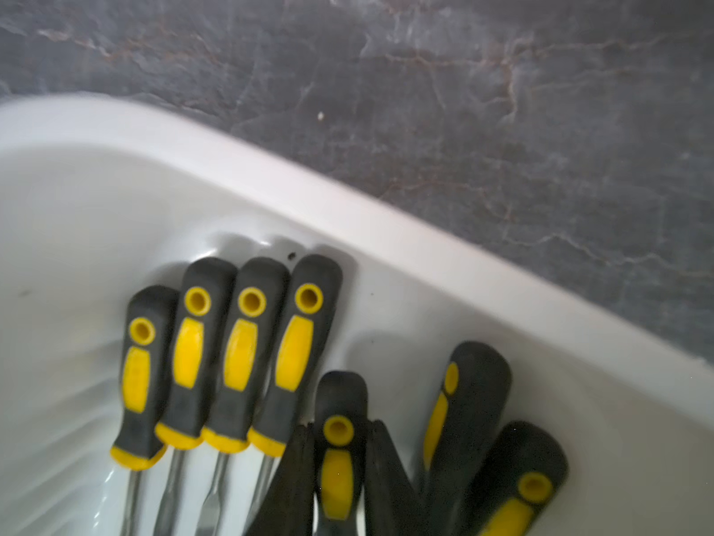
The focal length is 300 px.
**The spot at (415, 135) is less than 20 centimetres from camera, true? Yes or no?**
Yes

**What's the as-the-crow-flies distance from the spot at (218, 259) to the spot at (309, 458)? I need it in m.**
About 0.059 metres.

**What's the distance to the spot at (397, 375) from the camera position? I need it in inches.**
The depth is 4.0 inches.

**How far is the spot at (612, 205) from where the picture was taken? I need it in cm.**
Looks like 9.5 centimetres.

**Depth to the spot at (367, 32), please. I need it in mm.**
Somewhere near 93 millimetres.

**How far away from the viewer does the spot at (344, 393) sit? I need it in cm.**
I'd say 8.5 centimetres.

